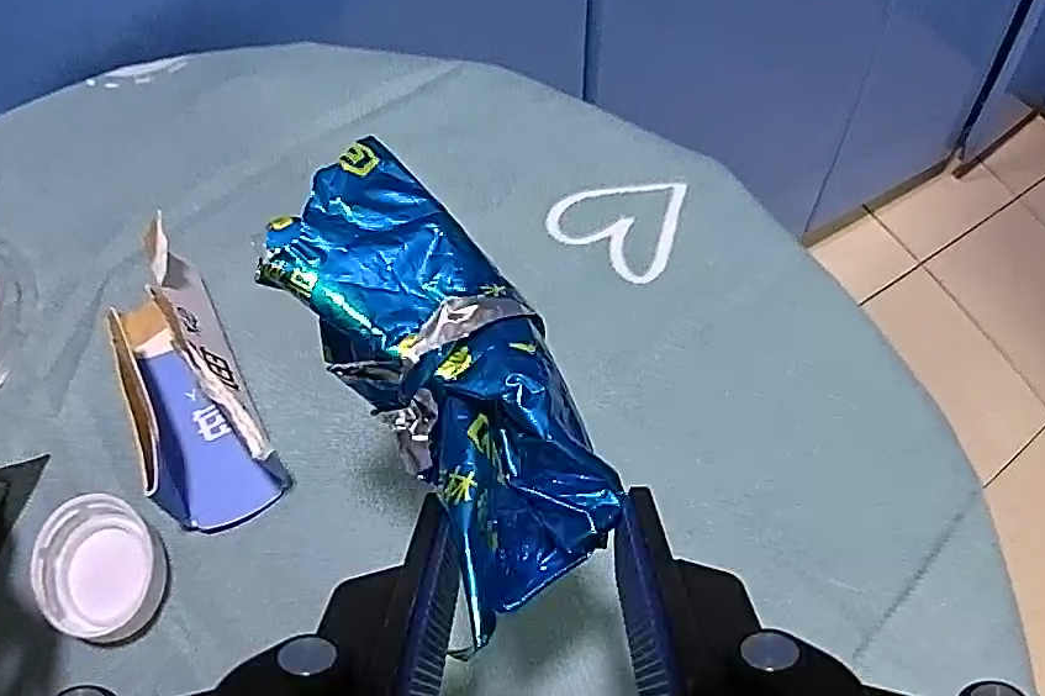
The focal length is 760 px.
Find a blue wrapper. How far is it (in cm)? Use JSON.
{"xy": [423, 325], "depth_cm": 11.5}
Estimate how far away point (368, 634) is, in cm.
8.3
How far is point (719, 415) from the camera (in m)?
0.201
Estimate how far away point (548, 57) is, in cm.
48.1
